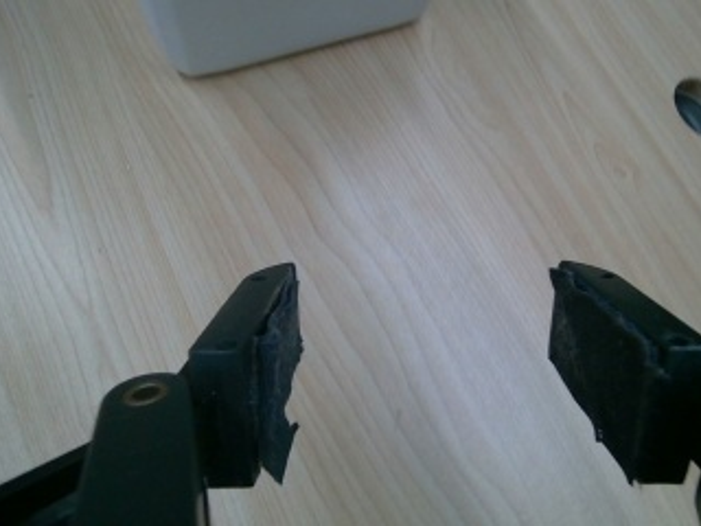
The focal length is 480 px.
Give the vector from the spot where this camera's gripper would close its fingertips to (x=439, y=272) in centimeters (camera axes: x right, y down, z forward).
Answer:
(3.0, -0.1, 13.6)

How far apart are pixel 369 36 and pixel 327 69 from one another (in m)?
0.04

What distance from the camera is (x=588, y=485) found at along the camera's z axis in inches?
8.94

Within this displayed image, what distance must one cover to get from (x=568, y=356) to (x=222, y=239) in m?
0.18

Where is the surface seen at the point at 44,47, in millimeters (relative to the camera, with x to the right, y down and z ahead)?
(-153, -109, 249)

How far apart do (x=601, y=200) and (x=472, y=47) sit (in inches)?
4.95

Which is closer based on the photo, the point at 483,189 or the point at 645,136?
the point at 483,189

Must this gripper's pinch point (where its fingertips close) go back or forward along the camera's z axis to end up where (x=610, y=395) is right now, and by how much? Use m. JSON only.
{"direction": "back", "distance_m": 0.035}

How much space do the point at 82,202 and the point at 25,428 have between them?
99 millimetres

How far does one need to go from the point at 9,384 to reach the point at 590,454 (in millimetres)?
266

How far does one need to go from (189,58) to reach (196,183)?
61 mm

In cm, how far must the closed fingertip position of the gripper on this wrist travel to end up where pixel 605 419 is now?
4.7

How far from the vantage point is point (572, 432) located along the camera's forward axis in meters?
0.23

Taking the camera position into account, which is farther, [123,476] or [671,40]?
[671,40]

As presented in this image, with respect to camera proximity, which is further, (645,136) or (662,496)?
(645,136)

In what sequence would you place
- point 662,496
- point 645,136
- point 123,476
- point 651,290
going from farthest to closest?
point 645,136 > point 651,290 > point 662,496 > point 123,476

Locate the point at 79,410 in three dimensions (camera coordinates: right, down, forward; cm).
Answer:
(-11.2, 6.1, 20.5)

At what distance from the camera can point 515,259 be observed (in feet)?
0.84

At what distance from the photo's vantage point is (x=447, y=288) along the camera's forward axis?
0.806 ft

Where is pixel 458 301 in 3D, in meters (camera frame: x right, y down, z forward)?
(0.057, 0.020, 0.245)

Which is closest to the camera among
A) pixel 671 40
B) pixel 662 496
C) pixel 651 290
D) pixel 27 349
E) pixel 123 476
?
pixel 123 476

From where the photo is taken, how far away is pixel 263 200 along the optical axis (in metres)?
0.24

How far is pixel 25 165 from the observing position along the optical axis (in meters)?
0.23

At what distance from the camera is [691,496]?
233mm

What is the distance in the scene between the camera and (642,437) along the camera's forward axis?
0.07 meters

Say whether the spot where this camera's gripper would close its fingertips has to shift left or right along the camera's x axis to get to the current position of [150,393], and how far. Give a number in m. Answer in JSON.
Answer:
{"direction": "left", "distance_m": 0.045}

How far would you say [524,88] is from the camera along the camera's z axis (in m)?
0.29
